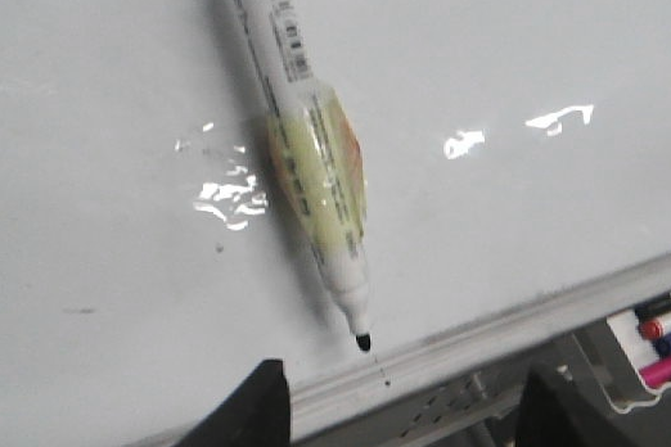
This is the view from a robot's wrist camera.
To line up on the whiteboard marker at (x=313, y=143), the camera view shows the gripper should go up.
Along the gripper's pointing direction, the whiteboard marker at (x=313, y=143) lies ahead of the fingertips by 0.090 metres.
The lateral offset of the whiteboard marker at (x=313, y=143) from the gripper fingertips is 0.027 metres left.
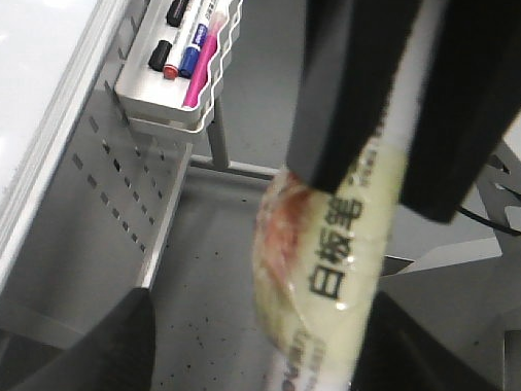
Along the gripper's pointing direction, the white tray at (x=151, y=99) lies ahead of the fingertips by 0.413 metres.
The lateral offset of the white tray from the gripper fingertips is 0.100 metres left.
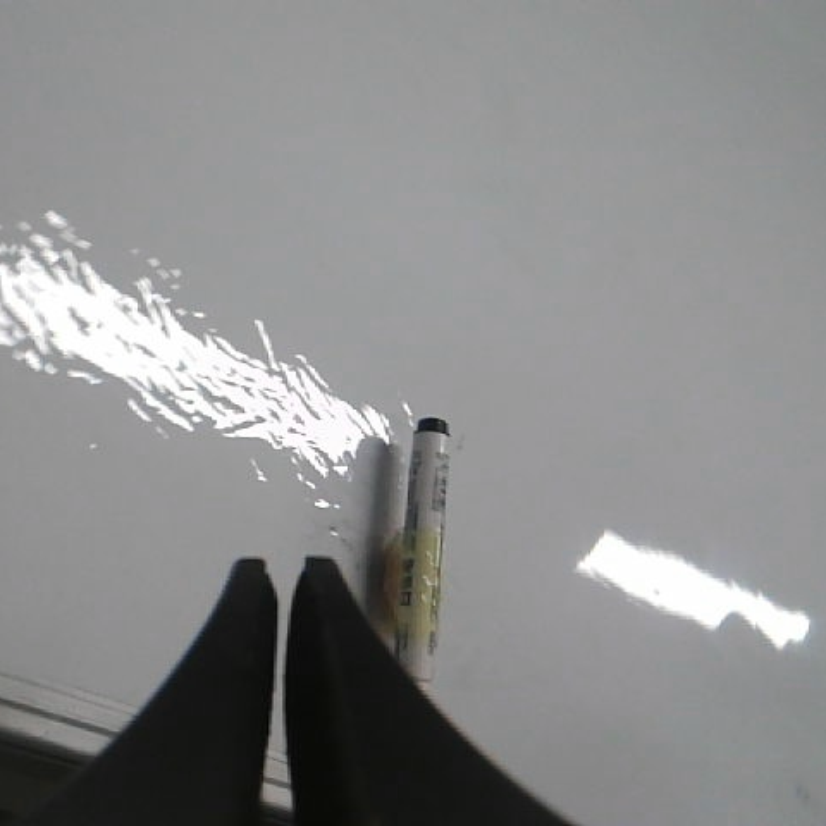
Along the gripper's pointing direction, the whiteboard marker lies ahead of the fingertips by 0.215 metres.
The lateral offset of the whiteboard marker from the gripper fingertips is 0.061 metres right.
